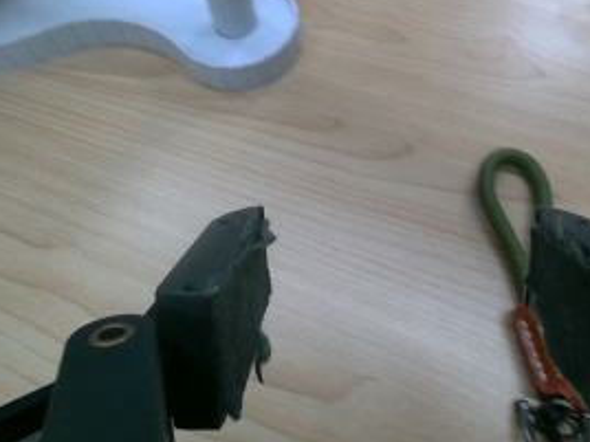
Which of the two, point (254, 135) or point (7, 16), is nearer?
point (254, 135)

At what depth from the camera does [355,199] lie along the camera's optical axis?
197 mm

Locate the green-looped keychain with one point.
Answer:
(533, 337)

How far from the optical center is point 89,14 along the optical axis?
0.23 meters

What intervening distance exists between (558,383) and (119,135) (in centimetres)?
20.1

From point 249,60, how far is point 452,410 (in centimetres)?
16.4

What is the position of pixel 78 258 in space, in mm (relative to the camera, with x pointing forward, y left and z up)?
(199, 83, -15)

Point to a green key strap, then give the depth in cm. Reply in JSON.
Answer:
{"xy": [509, 210], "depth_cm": 18.7}

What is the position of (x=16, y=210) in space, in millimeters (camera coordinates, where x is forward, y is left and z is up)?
(211, 112, 5)

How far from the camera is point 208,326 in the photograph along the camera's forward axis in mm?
71

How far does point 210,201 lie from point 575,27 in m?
0.20

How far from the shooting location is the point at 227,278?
0.08 meters

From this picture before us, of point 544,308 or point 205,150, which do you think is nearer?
point 544,308

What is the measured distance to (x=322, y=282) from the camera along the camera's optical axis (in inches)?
7.26

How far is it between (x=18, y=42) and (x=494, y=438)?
25.6 centimetres

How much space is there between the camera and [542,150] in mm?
196

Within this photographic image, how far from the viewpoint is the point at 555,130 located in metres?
0.20

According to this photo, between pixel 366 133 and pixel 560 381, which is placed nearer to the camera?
pixel 560 381

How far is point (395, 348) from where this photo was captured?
6.77 inches
